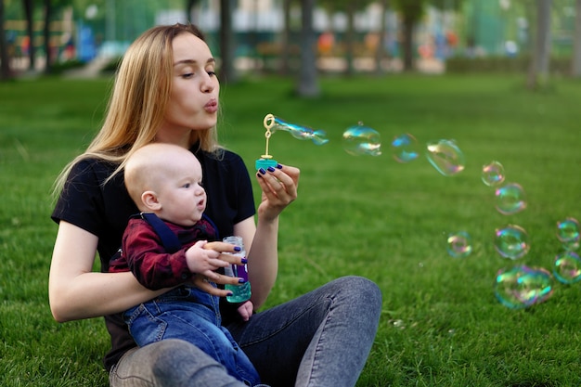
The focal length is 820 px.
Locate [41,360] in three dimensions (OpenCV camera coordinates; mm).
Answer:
(-894, 599, 2955)

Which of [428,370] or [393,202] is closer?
[428,370]

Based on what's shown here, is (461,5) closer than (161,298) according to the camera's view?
No

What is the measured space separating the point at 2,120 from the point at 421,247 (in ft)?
26.9

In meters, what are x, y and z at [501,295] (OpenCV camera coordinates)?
(0.96, 0.47, 3.75)

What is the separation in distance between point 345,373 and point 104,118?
1.22m

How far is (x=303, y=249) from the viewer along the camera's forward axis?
4766mm

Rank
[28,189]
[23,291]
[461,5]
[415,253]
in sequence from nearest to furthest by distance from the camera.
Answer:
[23,291] → [415,253] → [28,189] → [461,5]

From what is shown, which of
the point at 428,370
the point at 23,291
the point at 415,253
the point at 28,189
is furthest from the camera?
the point at 28,189

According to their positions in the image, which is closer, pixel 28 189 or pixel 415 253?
pixel 415 253

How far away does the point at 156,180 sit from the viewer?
228 centimetres

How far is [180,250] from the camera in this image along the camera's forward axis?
219cm

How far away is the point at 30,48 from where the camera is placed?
30922 mm

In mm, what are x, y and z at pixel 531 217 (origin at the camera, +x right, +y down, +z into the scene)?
(1648, 165, 5637)

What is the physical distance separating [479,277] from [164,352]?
253 centimetres

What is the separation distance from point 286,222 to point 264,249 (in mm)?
2842

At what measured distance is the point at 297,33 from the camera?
4831 centimetres

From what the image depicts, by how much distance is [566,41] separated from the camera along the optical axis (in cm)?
3741

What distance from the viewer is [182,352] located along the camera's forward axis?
6.68ft

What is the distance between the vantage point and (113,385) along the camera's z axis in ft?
7.79

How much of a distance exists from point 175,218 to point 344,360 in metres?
0.61

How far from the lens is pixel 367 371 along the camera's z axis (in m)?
2.98

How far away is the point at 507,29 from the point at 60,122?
131 ft
